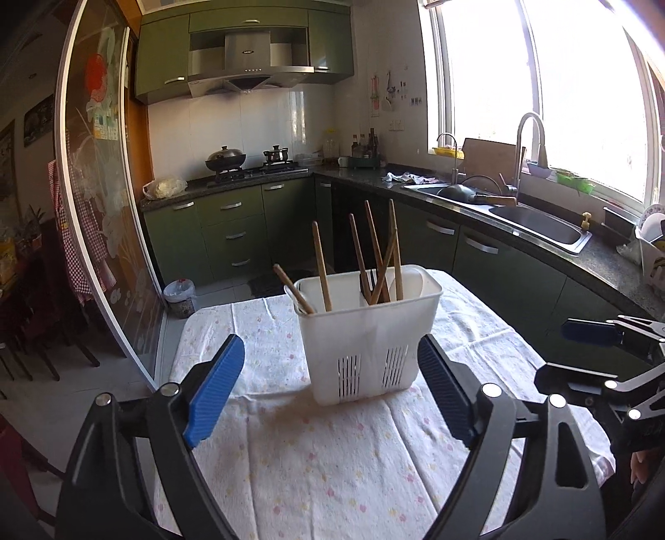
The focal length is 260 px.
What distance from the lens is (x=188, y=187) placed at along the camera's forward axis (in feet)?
5.579

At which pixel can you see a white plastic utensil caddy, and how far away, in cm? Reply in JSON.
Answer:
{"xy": [366, 337], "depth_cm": 23.9}

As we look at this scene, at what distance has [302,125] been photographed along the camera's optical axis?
210.2 centimetres

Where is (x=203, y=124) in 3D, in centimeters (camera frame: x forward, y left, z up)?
(171.8, 108.7, 126.2)

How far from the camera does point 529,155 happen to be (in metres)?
0.906

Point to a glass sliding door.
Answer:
(104, 233)

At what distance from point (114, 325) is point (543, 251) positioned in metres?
1.501

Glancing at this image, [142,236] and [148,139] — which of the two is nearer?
[142,236]

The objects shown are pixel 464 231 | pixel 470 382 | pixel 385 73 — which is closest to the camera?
pixel 470 382

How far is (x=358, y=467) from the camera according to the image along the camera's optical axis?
21.9 cm

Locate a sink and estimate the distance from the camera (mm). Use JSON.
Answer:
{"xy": [536, 220], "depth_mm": 802}

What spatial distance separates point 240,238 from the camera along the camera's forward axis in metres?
1.782

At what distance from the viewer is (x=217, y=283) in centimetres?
185.1

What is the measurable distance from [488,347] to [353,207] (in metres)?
1.170

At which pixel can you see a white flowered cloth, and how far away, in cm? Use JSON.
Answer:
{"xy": [333, 465], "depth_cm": 22.2}

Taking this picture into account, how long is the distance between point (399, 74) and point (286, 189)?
1.210 metres

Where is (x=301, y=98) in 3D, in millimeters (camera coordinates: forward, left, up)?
(1973, 274, 1615)

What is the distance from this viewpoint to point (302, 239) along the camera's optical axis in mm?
2006

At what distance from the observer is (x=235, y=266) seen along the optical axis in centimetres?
186.5

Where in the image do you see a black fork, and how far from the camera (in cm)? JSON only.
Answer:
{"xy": [368, 283], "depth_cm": 27.1}

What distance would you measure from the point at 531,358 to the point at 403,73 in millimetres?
1856
